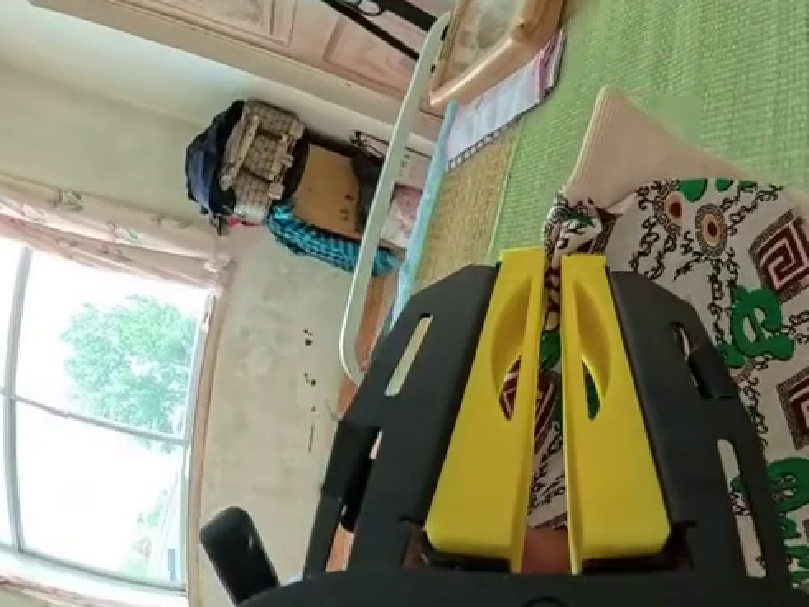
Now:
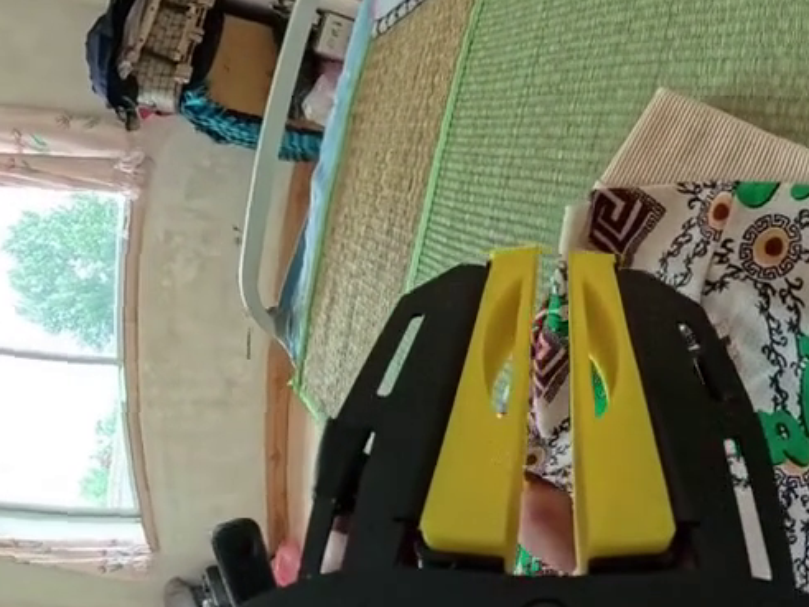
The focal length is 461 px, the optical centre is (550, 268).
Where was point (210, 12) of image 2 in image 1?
[298, 142]
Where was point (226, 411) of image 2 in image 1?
[283, 499]
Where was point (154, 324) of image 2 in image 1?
[224, 410]
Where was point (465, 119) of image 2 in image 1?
[507, 224]
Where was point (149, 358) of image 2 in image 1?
[215, 441]
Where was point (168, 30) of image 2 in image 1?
[263, 154]
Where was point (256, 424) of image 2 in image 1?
[311, 515]
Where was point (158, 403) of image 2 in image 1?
[220, 483]
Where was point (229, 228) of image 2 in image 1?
[302, 331]
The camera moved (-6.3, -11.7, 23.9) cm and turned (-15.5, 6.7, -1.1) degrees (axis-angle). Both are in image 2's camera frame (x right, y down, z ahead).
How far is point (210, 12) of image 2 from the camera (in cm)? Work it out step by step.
In image 1: (298, 142)
Lens distortion: too large to triangulate
Estimated depth ≈ 142.6 cm
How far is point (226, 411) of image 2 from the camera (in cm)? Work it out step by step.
In image 1: (283, 499)
Lens distortion: too large to triangulate
Estimated depth ≈ 250.0 cm
